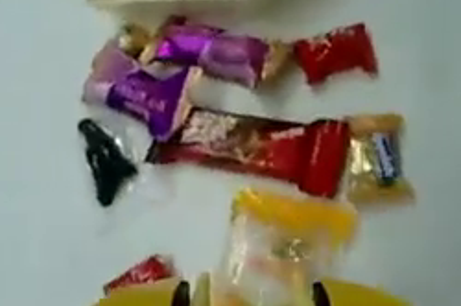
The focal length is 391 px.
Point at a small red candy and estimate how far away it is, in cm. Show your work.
Position in the image: (338, 54)
Endpoints: (295, 63), (373, 47)
Span in pixels = sqrt((373 - 295)^2 + (63 - 47)^2) = 80 px
True span: about 4.2 cm
Depth = focal length * true span / span in pixels = 391 * 4.2 / 80 = 20.5 cm
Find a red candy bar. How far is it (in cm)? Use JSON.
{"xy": [255, 144], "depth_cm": 18.0}
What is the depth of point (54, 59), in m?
0.265
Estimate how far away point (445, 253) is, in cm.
14.7
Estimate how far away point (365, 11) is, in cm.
21.8
